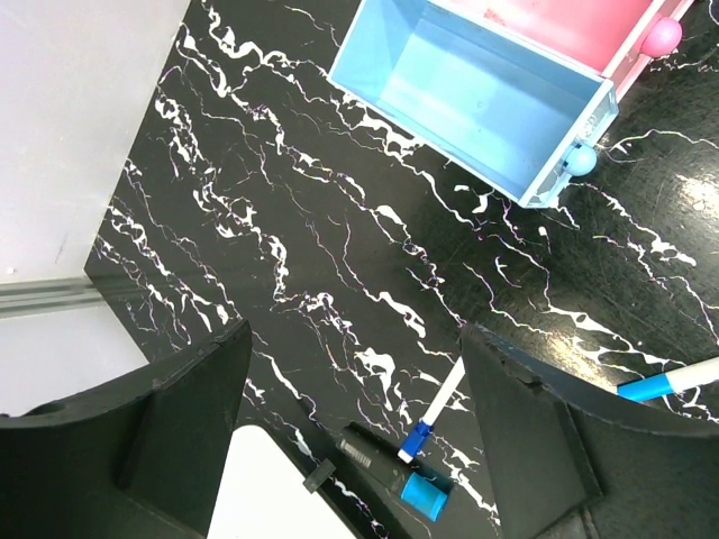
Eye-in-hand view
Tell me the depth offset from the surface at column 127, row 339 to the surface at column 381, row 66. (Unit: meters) Approximately -0.232 meters.
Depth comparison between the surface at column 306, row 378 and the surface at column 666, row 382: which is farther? I think the surface at column 306, row 378.
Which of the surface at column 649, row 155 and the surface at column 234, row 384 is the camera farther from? The surface at column 649, row 155, by depth.
